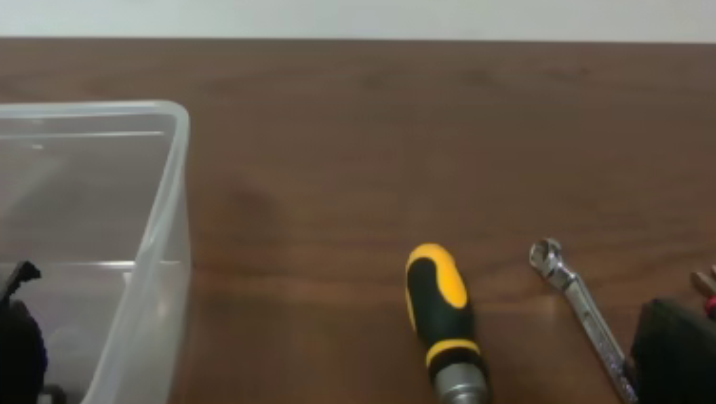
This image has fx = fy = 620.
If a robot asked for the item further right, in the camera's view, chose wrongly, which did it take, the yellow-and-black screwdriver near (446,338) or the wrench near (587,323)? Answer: the yellow-and-black screwdriver
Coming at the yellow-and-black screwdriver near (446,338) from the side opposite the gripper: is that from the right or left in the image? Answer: right
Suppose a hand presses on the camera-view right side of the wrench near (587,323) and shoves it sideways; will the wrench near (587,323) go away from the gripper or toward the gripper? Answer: toward the gripper
